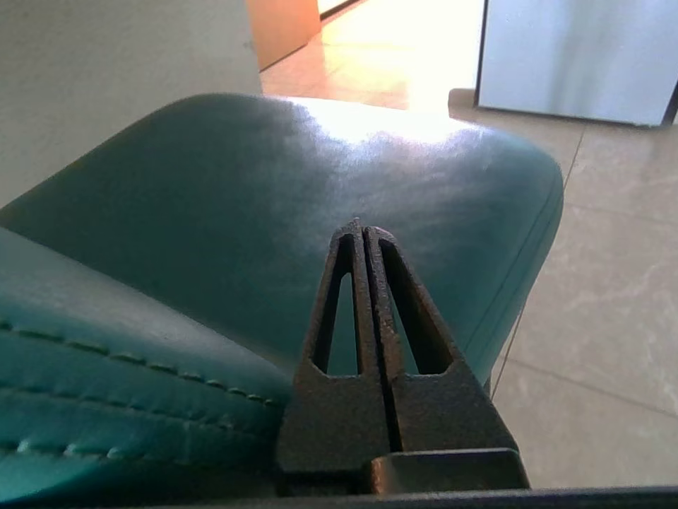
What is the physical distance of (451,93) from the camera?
1858mm

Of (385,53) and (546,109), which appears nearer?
(546,109)

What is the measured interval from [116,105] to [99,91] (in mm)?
27

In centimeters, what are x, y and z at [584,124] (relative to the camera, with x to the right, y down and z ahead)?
(85.6, -45.5, 159.5)

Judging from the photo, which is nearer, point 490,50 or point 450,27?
point 490,50

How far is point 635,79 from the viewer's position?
1.47m

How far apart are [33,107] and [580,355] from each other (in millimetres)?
989

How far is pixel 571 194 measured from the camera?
50.36 inches

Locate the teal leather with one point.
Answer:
(269, 184)

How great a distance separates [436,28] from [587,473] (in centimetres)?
234.5

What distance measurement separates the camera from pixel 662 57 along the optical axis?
1406mm

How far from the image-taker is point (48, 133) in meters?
0.51

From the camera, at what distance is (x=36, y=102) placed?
1.595 feet

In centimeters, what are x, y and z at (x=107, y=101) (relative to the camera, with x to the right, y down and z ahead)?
(-28.7, -19.0, 55.4)

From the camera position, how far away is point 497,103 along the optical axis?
1.75m

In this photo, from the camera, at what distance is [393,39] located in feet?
7.88

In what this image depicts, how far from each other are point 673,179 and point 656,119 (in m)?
0.31

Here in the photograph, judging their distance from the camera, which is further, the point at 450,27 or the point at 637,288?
the point at 450,27
